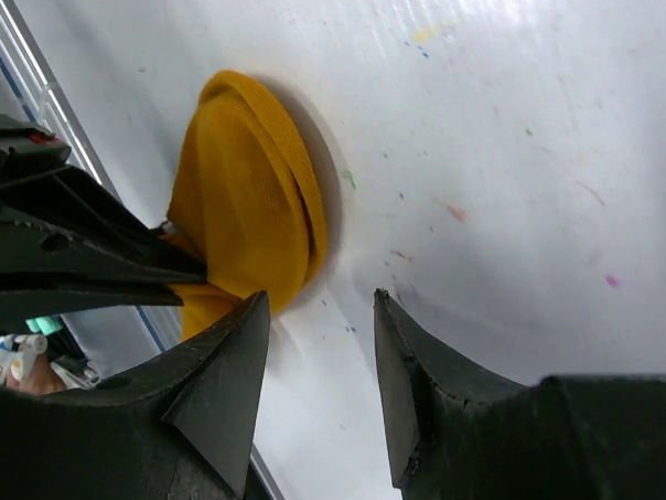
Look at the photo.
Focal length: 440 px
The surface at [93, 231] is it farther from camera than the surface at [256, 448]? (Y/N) N
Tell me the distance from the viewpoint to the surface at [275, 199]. 0.157 meters from the camera.
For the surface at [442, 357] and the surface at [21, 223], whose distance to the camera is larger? It would be the surface at [21, 223].
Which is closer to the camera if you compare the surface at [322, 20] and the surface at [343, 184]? The surface at [322, 20] is nearer the lens.
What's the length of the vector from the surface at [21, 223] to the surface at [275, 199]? Estimated: 0.082 meters.
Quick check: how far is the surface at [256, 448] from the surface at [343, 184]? Estimated: 0.276 meters.
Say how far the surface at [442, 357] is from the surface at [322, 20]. 0.098 meters
